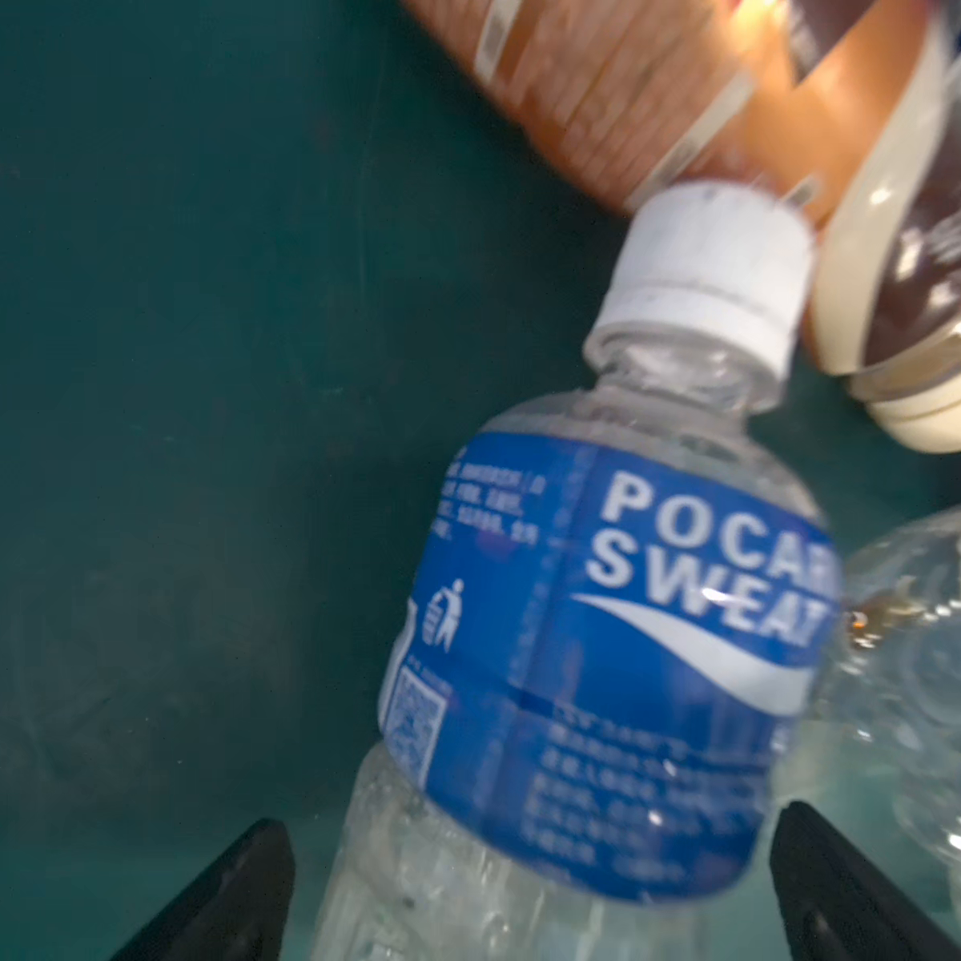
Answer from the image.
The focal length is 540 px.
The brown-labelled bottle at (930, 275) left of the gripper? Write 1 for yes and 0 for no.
0
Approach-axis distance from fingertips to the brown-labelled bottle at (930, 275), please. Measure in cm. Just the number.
3.3
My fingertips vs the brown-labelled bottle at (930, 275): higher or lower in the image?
lower
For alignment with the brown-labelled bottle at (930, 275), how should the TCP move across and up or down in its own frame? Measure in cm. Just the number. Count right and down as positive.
(6.7, -8.3)
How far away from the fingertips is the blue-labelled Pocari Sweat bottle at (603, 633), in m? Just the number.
0.053
